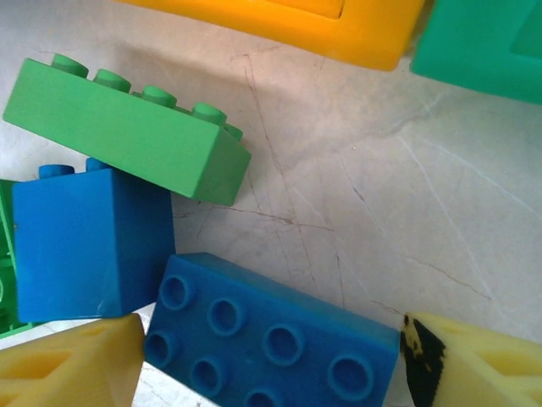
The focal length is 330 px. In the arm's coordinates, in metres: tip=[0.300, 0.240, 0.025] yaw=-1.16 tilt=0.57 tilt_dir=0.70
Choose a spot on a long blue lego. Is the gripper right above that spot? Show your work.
Long blue lego: pixel (271, 335)
Going straight down, the gripper lands at: (272, 330)
Gap right in the image ≈ 0.002 m
Gap up in the image ≈ 0.001 m
Image right, in the arm's axes = (cos(yaw), sin(yaw)) = (cos(-1.16), sin(-1.16)) = (0.399, -0.917)
Image up, in the arm's axes = (-sin(yaw), cos(yaw)) = (0.917, 0.399)
Move = gap right × image right + gap up × image up = 0.002 × (0.399, -0.917) + 0.001 × (0.917, 0.399) = (0.002, -0.001) m
Goal = tip + move = (0.300, 0.240) + (0.002, -0.001) = (0.302, 0.239) m
Distance to move = √(0.002² + (-0.001)²) = 0.002 m
Lined up (within 0.02 m)? 0.002 < 0.02, so yes
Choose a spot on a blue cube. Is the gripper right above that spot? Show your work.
Blue cube: pixel (85, 246)
Going straight down, the gripper lands at: (272, 330)
Gap right in the image ≈ -0.046 m
Gap up in the image ≈ 0.024 m
Image right, in the arm's axes = (cos(yaw), sin(yaw)) = (cos(-1.16), sin(-1.16)) = (0.399, -0.917)
Image up, in the arm's axes = (-sin(yaw), cos(yaw)) = (0.917, 0.399)
Move = gap right × image right + gap up × image up = -0.046 × (0.399, -0.917) + 0.024 × (0.917, 0.399) = (0.004, 0.052) m
Goal = tip + move = (0.300, 0.240) + (0.004, 0.052) = (0.304, 0.292) m
Distance to move = √(0.004² + 0.052²) = 0.052 m
Lined up (within 0.02 m)? 0.052 ≥ 0.02, so no
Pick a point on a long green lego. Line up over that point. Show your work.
Long green lego: pixel (127, 127)
Going straight down, the gripper lands at: (272, 330)
Gap right in the image ≈ -0.034 m
Gap up in the image ≈ 0.054 m
Image right, in the arm's axes = (cos(yaw), sin(yaw)) = (cos(-1.16), sin(-1.16)) = (0.399, -0.917)
Image up, in the arm's axes = (-sin(yaw), cos(yaw)) = (0.917, 0.399)
Move = gap right × image right + gap up × image up = -0.034 × (0.399, -0.917) + 0.054 × (0.917, 0.399) = (0.036, 0.053) m
Goal = tip + move = (0.300, 0.240) + (0.036, 0.053) = (0.336, 0.293) m
Distance to move = √(0.036² + 0.053²) = 0.064 m
Lined up to begin with (within 0.02 m)? 0.064 ≥ 0.02, so no
